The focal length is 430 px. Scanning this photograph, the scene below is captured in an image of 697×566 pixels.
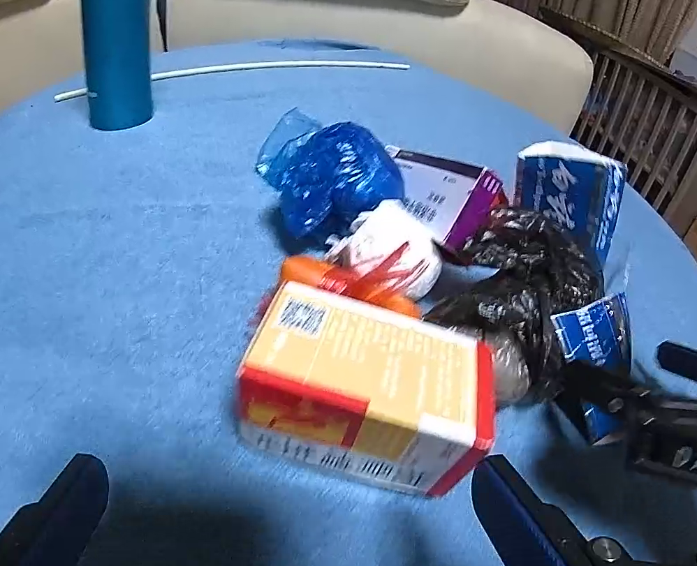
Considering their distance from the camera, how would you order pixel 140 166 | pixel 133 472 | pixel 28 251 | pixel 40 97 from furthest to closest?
1. pixel 40 97
2. pixel 140 166
3. pixel 28 251
4. pixel 133 472

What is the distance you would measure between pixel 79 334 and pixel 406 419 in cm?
15.0

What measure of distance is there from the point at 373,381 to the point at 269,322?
0.038 m

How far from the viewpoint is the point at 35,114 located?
0.351 m

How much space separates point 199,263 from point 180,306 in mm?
33

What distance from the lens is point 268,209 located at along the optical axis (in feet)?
0.882

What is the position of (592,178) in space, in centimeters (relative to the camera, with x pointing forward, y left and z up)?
(21.3, -14.1, 6.3)

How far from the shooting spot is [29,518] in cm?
5.8

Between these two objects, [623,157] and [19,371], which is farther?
[623,157]

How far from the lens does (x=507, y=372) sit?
0.557ft

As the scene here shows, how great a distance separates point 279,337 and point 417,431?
0.167 feet

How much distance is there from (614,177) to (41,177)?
1.274 feet

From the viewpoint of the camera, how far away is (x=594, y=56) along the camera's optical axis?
1820mm

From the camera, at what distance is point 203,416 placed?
0.154m

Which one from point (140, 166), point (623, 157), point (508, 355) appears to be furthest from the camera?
point (623, 157)

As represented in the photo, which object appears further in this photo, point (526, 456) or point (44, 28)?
point (44, 28)

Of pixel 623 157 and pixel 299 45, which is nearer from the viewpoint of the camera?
pixel 299 45

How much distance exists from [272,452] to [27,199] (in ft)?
0.818

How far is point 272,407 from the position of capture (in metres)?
0.126

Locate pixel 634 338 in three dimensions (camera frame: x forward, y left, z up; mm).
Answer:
(261, -211, -32)

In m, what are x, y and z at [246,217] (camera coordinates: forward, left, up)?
(0.258, 0.062, 0.041)

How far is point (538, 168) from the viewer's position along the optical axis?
230 millimetres

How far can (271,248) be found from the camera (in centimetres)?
24.0
